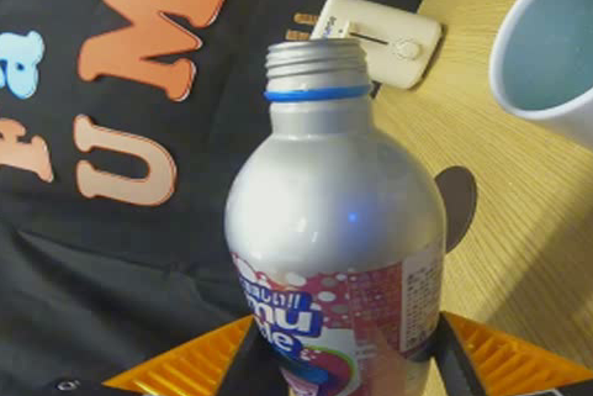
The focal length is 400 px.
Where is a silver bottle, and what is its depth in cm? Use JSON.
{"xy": [335, 226], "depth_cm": 9.8}
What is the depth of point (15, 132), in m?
0.880
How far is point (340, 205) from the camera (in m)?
0.099
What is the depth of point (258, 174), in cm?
10.8
